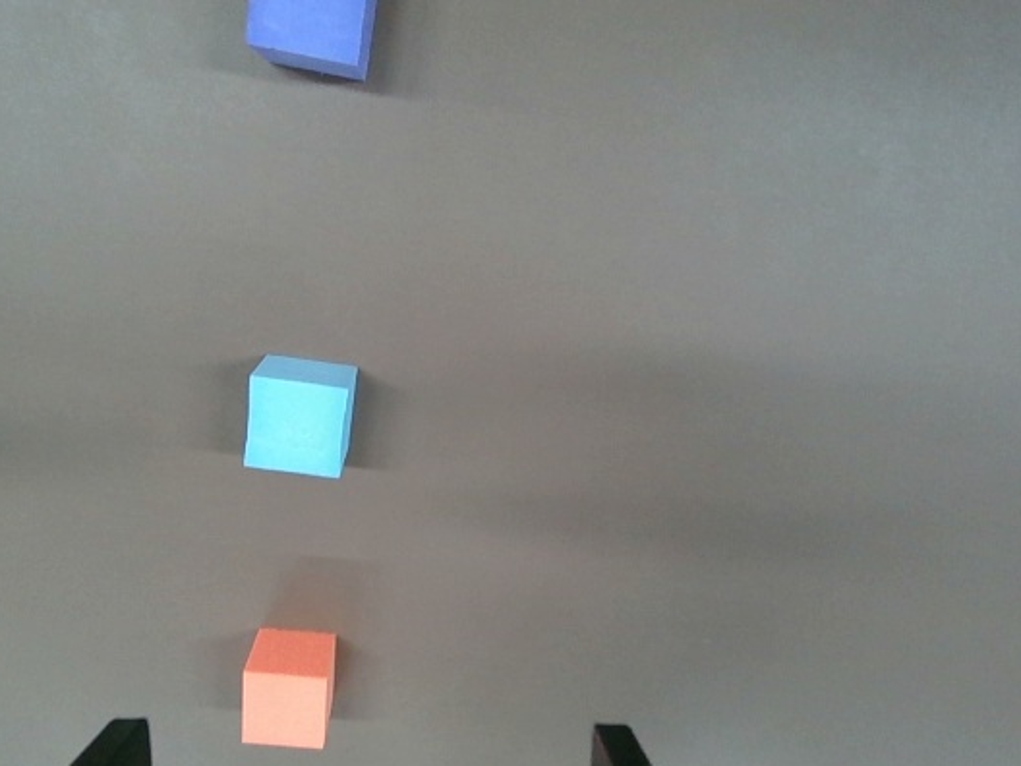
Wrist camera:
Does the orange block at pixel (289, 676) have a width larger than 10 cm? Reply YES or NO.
NO.

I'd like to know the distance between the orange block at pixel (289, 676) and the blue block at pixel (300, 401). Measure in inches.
8.0

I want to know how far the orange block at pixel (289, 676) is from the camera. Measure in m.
0.533

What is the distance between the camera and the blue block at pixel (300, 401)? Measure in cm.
45.8

